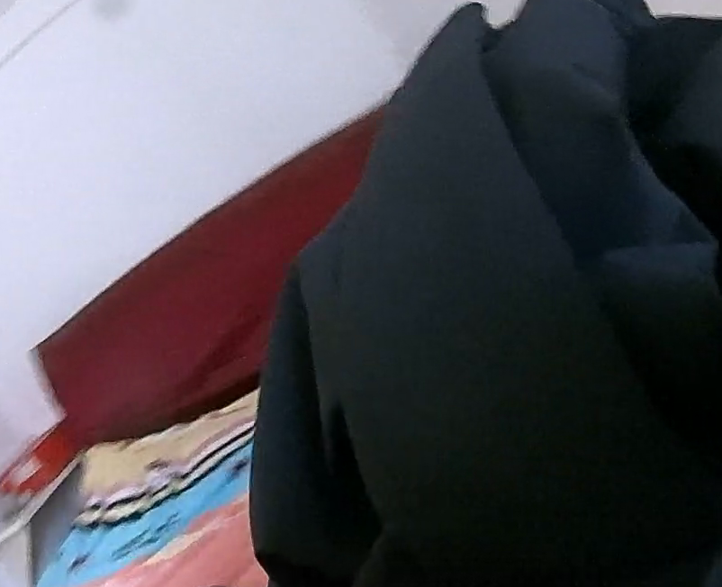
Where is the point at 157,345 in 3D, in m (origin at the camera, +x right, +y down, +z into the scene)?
(-0.592, 0.137, 1.558)

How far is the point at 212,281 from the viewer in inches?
61.41

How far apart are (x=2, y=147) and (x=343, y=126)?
1.146m

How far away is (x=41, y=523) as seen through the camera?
4.370 ft

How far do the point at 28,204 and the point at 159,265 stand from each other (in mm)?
565

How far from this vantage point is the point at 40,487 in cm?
140.8

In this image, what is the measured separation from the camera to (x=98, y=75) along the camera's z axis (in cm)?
159.0

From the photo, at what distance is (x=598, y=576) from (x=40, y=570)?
1.722 metres

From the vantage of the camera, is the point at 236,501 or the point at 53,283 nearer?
the point at 236,501

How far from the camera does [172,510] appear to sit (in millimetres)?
1096

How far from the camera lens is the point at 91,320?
1.585 metres

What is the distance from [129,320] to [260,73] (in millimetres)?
859

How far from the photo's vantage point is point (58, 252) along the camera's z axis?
1.650 metres

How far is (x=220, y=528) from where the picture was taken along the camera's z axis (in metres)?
0.860

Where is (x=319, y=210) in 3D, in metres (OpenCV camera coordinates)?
(-0.113, -0.236, 1.557)

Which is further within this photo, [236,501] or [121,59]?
[121,59]
